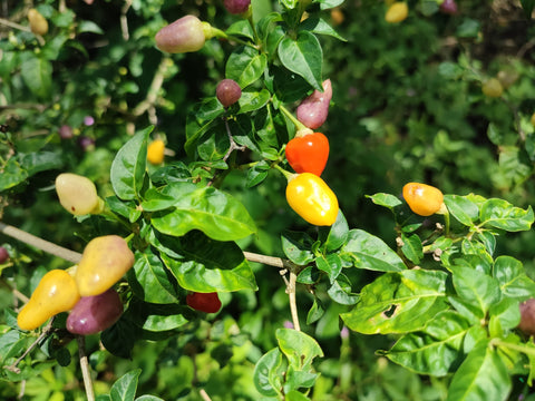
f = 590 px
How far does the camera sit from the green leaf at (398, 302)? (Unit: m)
Measured from the camera, the green leaf at (398, 302) is 0.180 meters away.
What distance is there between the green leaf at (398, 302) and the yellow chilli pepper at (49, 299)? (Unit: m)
The segment joining the green leaf at (398, 302) and the yellow chilli pepper at (49, 299) has a length of 0.103 meters.
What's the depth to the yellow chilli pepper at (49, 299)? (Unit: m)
The yellow chilli pepper at (49, 299) is at a depth of 0.166 meters.
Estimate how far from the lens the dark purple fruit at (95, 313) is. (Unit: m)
The camera's distance to the dark purple fruit at (95, 313) comes out to 0.183 meters.
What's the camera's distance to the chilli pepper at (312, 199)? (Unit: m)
The distance from the camera to the chilli pepper at (312, 199) is 0.185 meters.
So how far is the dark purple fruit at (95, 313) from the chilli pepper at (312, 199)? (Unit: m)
The vector from the dark purple fruit at (95, 313) to the chilli pepper at (312, 199) has a length of 0.077 meters.
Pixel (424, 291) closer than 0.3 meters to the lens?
yes
